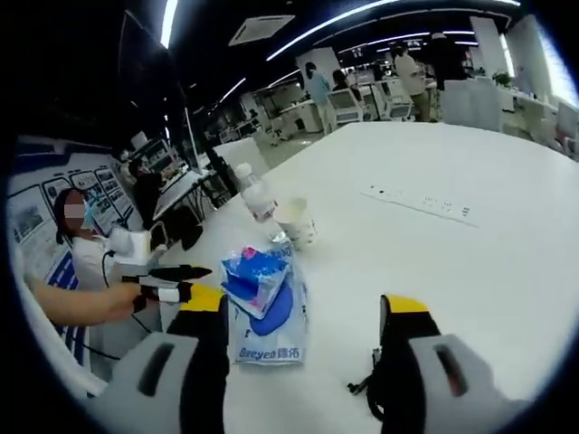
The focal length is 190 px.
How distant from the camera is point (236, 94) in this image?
448.7 cm

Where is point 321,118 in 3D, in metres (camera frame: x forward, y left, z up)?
(3.340, -0.441, 1.795)

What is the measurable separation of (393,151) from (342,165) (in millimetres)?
178

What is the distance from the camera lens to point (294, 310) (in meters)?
0.248

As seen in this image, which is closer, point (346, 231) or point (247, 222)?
point (346, 231)

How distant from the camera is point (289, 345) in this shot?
0.669 feet

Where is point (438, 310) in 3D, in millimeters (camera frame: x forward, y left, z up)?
(169, -178, -126)

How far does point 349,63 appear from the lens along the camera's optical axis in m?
2.619

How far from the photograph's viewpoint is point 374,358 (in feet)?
0.496

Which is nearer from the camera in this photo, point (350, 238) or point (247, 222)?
point (350, 238)

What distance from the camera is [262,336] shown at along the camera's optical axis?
23.2 centimetres

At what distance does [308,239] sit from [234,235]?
24.5 cm

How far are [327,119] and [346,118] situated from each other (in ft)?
2.792

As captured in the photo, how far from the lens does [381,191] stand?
0.407 meters

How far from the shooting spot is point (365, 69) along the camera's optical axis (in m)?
2.526

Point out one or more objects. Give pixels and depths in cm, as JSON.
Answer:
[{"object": "flat printed bag", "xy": [264, 333], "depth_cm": 23.3}]

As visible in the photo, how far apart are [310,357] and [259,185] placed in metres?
0.294

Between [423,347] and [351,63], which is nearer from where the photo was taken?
[423,347]
